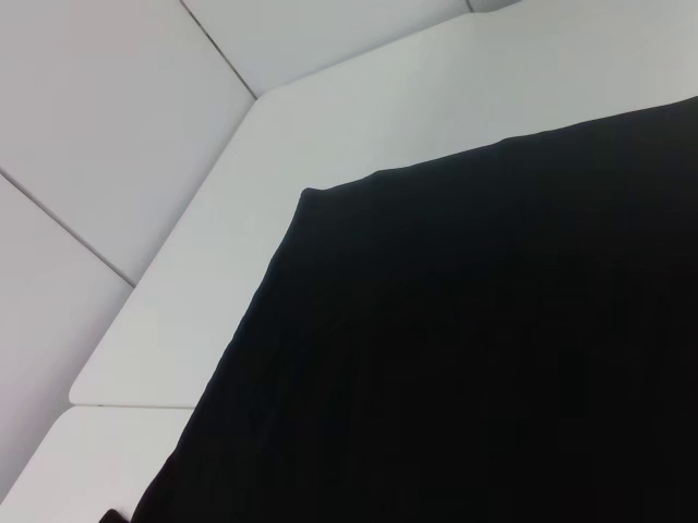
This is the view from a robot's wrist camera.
Determine whether the point at (301, 245) or the white table near (360, 121) is closer to the camera.
=> The point at (301, 245)
Is the cloth near (307, 194) nearer the camera than the black shirt near (468, 349), or is it the reverse?
=> The black shirt
Is the point at (592, 403) at a shallower depth than the point at (429, 134)? (Y/N)
=> Y
I'm trying to figure out if the point at (545, 228) or the point at (19, 365) is closer to the camera. Which?
=> The point at (545, 228)
